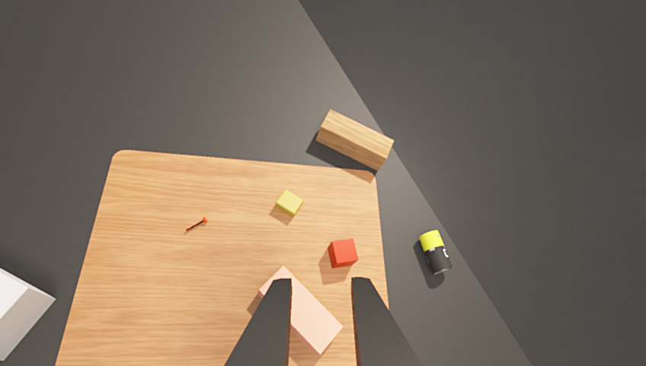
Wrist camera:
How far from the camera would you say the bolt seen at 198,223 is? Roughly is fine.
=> 0.43 m
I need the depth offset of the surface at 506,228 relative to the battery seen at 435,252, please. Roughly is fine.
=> 0.88 m
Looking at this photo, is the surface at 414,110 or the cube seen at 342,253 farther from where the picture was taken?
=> the surface at 414,110
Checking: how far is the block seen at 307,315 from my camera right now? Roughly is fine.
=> 0.39 m
